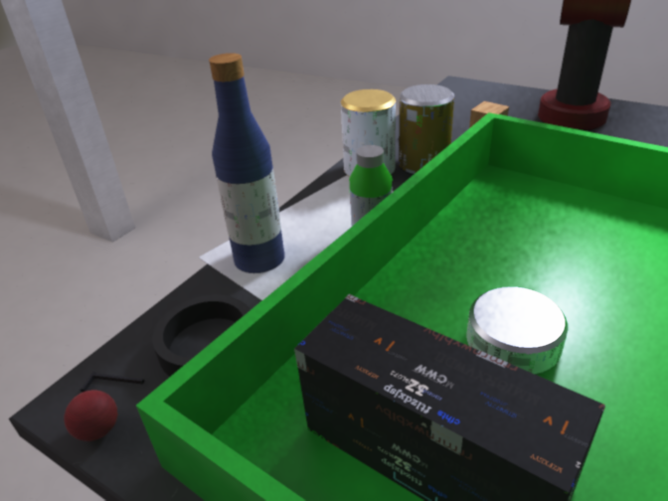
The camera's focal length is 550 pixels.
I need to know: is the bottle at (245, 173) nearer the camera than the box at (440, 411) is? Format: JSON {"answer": false}
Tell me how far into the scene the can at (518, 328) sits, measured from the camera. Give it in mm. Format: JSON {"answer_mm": 474}
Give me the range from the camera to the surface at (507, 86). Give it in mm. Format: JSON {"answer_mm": 1043}
